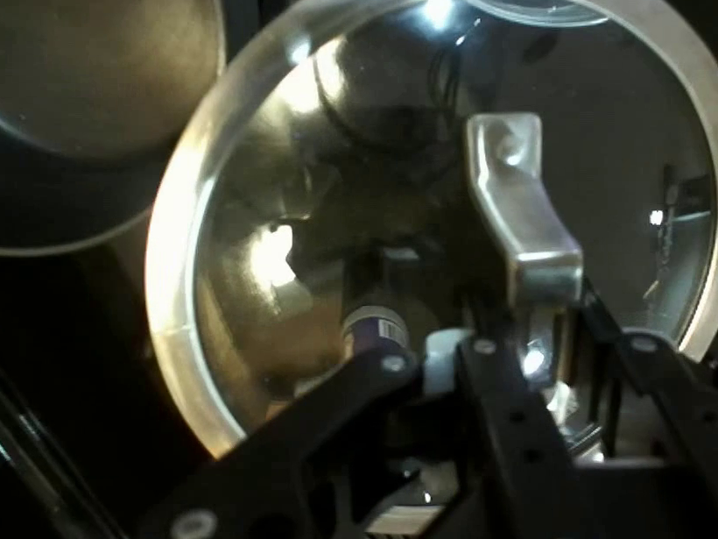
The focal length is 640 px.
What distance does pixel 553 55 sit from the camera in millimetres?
175

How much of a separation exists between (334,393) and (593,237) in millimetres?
120

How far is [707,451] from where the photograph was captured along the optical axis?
8.6cm

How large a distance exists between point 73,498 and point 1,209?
25.3 cm

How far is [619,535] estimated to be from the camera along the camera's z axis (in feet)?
0.265

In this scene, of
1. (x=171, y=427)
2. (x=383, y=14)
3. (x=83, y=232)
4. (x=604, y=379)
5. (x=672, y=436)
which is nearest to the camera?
(x=672, y=436)

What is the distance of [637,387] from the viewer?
0.104 meters

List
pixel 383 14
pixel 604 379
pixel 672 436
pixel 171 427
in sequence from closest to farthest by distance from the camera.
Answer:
pixel 672 436 < pixel 604 379 < pixel 383 14 < pixel 171 427

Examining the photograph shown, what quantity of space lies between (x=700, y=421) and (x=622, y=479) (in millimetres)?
15

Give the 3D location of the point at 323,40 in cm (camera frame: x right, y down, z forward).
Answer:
(-0.9, -5.8, 16.4)

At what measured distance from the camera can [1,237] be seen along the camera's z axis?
1.103ft

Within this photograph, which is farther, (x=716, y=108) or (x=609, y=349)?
(x=716, y=108)

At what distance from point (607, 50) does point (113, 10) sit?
0.873 ft

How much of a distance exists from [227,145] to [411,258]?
0.059 m

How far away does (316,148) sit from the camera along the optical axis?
0.178m

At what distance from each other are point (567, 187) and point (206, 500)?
14.4cm

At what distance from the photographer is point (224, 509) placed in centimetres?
8.8

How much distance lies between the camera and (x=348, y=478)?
106mm

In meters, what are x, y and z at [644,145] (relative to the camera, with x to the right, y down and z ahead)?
(0.086, -0.038, 0.187)

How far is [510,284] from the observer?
0.141m

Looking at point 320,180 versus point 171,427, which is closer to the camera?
point 320,180

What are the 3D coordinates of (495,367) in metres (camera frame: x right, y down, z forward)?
(0.025, 0.018, 0.116)

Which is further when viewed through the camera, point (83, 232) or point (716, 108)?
point (83, 232)
